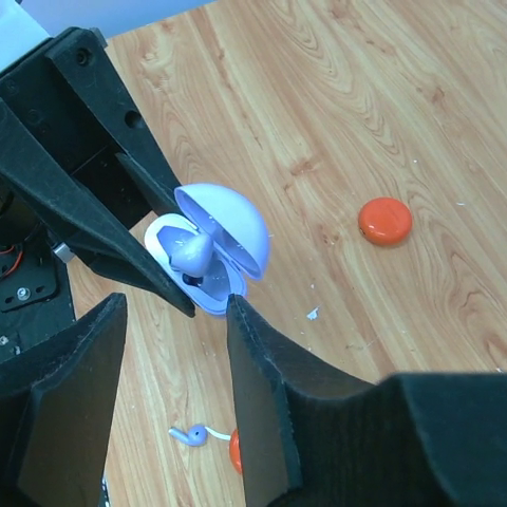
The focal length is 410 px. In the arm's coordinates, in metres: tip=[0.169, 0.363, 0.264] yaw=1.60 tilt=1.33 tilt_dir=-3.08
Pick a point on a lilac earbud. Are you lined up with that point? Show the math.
Lilac earbud: at (194, 437)
Going straight down, the gripper lands at: (223, 393)
Error right in the picture ≈ -0.025 m
Error up in the picture ≈ -0.037 m
Picture right, in the arm's axes = (cos(yaw), sin(yaw)) = (cos(1.60), sin(1.60)) = (-0.029, 1.000)
Picture up, in the arm's axes = (-sin(yaw), cos(yaw)) = (-1.000, -0.029)
Move = error right × picture right + error up × picture up = -0.025 × (-0.029, 1.000) + (-0.037) × (-1.000, -0.029) = (0.038, -0.024) m
Target = tip + move = (0.169, 0.363) + (0.038, -0.024) = (0.207, 0.339) m
Distance to move = √(0.038² + (-0.024)²) = 0.045 m
Lined up (within 0.02 m)? 0.045 ≥ 0.02, so no
